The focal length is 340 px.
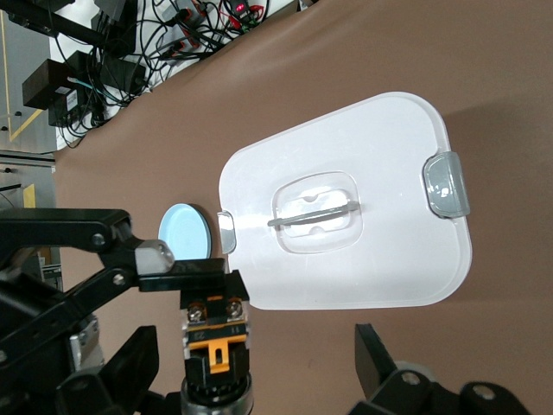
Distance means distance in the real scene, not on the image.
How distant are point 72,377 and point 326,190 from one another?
337 millimetres

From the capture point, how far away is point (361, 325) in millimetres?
145

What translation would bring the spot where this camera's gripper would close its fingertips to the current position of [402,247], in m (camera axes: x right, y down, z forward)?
(0.142, -0.019, 0.191)

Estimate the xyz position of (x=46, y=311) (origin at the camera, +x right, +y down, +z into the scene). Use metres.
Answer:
(-0.095, 0.042, 0.135)

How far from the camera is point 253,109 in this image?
0.67m

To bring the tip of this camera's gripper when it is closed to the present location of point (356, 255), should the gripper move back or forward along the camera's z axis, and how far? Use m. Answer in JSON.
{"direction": "forward", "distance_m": 0.221}

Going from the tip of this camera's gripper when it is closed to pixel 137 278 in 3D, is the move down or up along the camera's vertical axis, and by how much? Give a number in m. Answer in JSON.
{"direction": "up", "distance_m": 0.030}

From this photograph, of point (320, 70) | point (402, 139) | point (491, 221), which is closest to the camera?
point (402, 139)

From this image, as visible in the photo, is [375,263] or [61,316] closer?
[61,316]

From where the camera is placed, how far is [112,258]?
13.8 cm

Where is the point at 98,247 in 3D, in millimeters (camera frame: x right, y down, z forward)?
(-73, 16, 134)

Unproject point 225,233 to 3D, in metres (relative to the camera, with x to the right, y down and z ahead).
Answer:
(-0.079, 0.037, 0.502)

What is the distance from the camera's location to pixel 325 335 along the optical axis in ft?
1.89

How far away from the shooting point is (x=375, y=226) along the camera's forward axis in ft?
1.22

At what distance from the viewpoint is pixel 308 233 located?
421mm

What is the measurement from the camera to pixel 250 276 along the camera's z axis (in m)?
0.47

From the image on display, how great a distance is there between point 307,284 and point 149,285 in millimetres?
303

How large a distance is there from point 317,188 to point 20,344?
33.1 cm

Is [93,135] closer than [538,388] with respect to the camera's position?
No

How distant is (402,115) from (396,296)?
19.4cm

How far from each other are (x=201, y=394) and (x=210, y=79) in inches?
28.09

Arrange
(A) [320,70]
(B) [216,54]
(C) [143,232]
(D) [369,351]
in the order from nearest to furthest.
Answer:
1. (D) [369,351]
2. (A) [320,70]
3. (B) [216,54]
4. (C) [143,232]

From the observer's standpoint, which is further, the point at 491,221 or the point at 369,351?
the point at 491,221

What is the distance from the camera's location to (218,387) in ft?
0.48

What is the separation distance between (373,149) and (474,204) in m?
0.19

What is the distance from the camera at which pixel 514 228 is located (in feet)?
1.39

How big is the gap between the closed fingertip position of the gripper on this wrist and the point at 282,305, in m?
0.29
